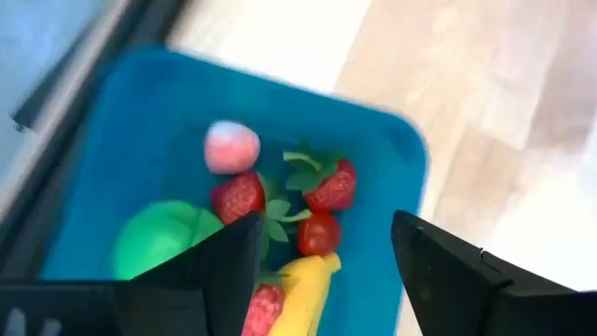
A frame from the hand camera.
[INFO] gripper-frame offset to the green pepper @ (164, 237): 2.6 inches left; 0.5 inches down; 0.4 inches forward
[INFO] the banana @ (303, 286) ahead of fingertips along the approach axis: 0.7 inches
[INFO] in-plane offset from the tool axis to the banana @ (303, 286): 0.4 inches left; 1.7 inches down
